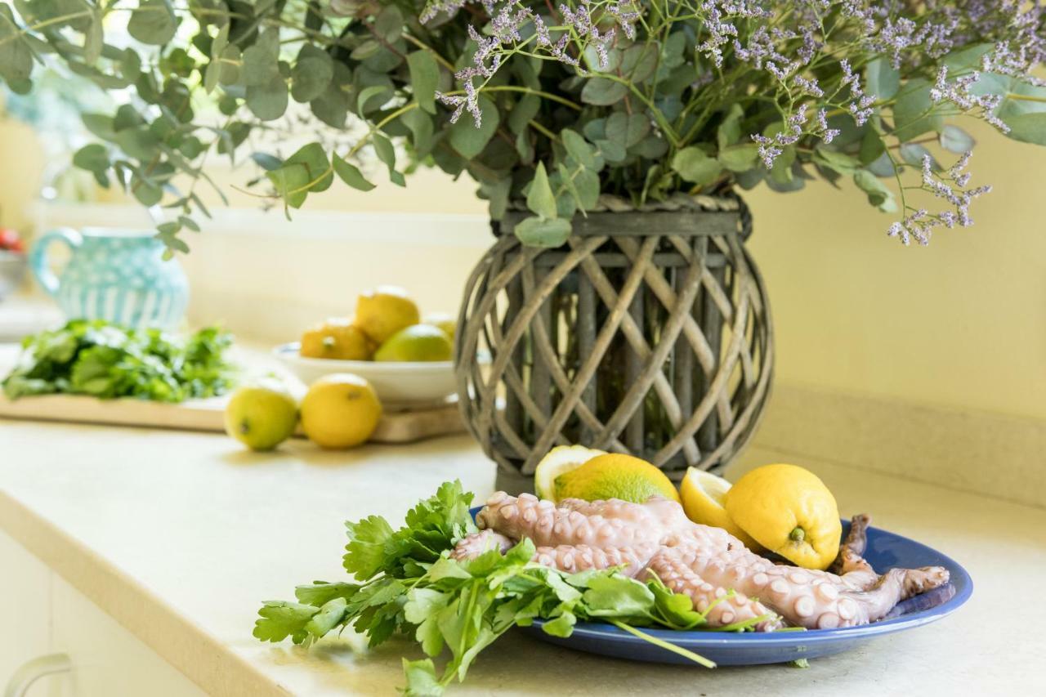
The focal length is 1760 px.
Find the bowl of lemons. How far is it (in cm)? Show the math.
Pixel: (382, 350)
Opposite edges: (277, 346), (449, 357)
Apparent size = √((449 - 277)² + (357 - 346)²) = 172 px
Real size ≈ 16.1 cm
Distance from the camera = focal length · real size / apparent size = 1760 · 16.1 / 172 = 164.7 cm
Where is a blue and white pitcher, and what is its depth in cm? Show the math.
Pixel: (113, 276)
Opposite edges: (29, 253), (189, 297)
Apparent size = √((189 - 29)² + (297 - 253)²) = 166 px
Real size ≈ 20.1 cm
Distance from the camera = focal length · real size / apparent size = 1760 · 20.1 / 166 = 213.1 cm
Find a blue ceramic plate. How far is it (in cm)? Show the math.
Pixel: (785, 641)
Opposite edges: (530, 633), (970, 583)
Apparent size = √((970 - 530)² + (633 - 583)²) = 443 px
Real size ≈ 25.2 cm
Distance from the camera = focal length · real size / apparent size = 1760 · 25.2 / 443 = 100.1 cm
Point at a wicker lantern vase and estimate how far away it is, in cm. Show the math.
Pixel: (619, 341)
Opposite edges: (459, 382), (764, 301)
Apparent size = √((764 - 459)² + (382 - 301)²) = 316 px
Real size ≈ 23.1 cm
Distance from the camera = focal length · real size / apparent size = 1760 · 23.1 / 316 = 128.7 cm
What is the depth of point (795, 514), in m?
1.108
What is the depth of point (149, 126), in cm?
130.6
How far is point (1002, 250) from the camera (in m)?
1.392
